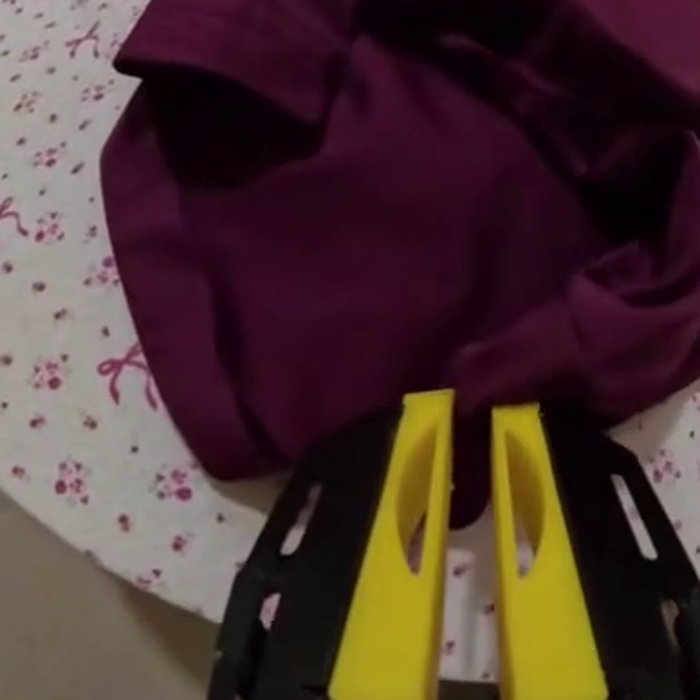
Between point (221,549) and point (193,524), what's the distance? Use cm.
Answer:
1.4
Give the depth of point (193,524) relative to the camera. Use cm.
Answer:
18.2
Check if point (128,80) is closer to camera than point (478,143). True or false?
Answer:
False.
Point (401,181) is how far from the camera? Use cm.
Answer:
20.2
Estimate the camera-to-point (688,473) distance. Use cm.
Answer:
19.1
